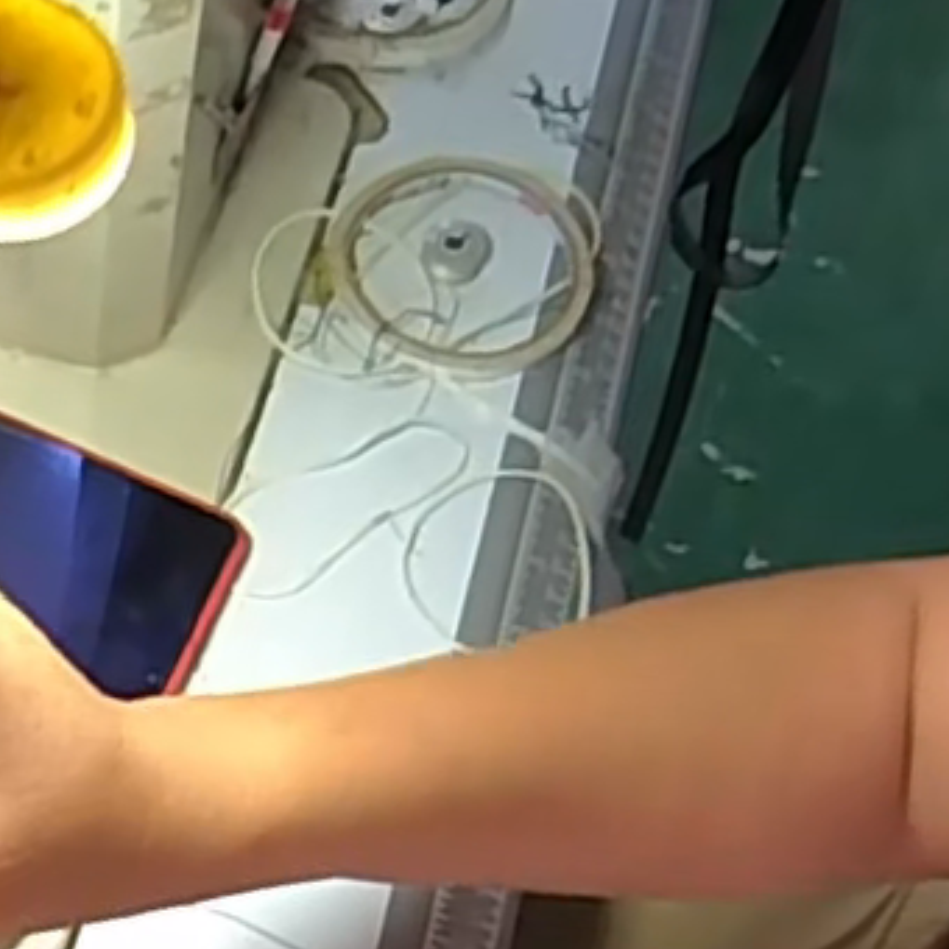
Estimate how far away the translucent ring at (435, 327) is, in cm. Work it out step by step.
Edge pixels: (319, 266), (604, 266)
True size ≈ 9.8 cm
Size in the image = 604 - 319 = 285 px
Focal length ≈ 1630 px
Depth = focal length × true size / size in the image = 1630 × 9.8 / 285 = 56.0 cm
